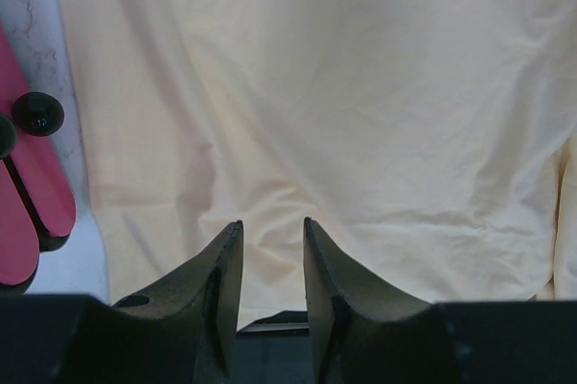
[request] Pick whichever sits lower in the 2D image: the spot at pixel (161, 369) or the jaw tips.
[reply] the spot at pixel (161, 369)
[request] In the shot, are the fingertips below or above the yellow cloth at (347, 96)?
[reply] below
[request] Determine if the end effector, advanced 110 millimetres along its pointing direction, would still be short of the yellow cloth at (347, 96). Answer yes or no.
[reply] yes
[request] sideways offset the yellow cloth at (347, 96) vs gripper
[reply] right by 6.1 centimetres
